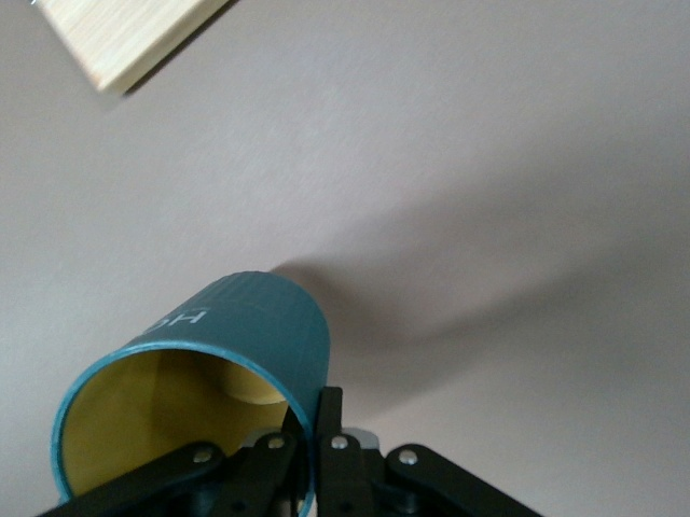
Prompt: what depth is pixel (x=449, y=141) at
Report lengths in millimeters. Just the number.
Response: 213

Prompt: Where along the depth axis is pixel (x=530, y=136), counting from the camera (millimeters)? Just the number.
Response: 207

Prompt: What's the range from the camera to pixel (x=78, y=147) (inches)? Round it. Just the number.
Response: 10

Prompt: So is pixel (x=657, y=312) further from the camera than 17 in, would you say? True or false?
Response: False.

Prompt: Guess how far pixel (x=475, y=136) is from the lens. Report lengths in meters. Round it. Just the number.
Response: 0.21

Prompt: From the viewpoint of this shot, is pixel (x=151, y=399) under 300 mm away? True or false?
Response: True.

